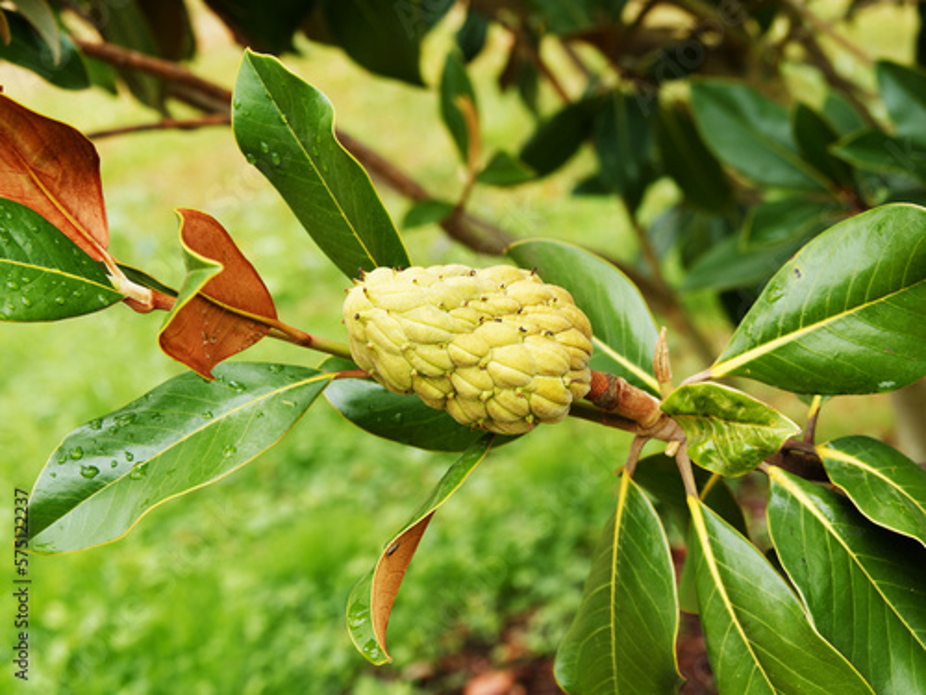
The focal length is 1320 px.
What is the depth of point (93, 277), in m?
0.471
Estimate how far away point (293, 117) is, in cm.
49.7
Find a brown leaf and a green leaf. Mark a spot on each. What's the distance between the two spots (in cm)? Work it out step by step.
Brown leaf: at (215, 301), depth: about 45.8 cm
Green leaf: at (163, 449), depth: about 48.3 cm
Gap across the image: about 5.8 cm
Depth gap = 48.3 - 45.8 = 2.5 cm
Distance = sqrt(gap across the image^2 + depth gap^2) = sqrt(5.8^2 + 2.5^2) = 6.3 cm
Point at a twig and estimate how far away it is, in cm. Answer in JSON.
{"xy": [163, 125], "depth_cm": 83.2}
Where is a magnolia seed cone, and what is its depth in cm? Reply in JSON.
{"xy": [473, 341], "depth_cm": 45.6}
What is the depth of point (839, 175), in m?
0.840
